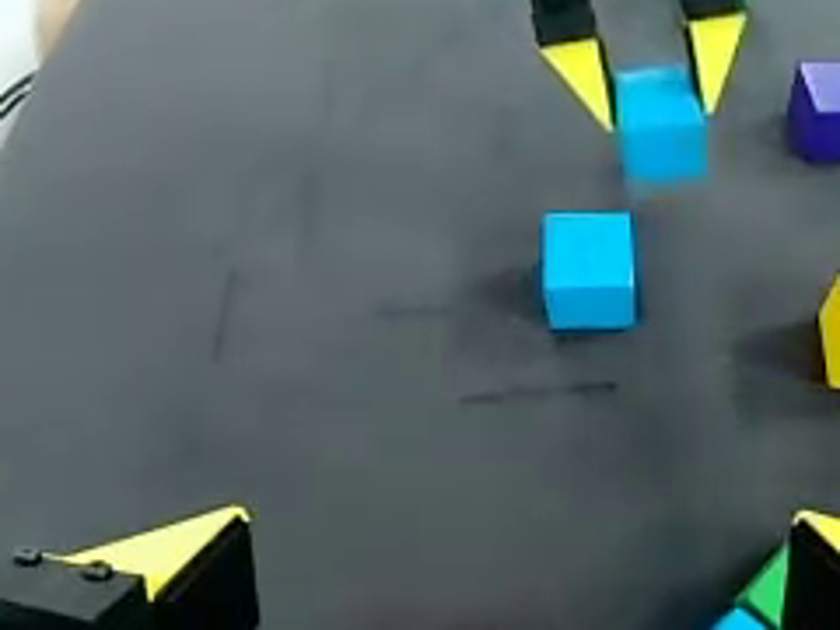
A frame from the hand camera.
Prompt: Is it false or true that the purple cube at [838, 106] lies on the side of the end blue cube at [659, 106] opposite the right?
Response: False.

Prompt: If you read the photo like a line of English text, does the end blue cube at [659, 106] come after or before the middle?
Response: After.

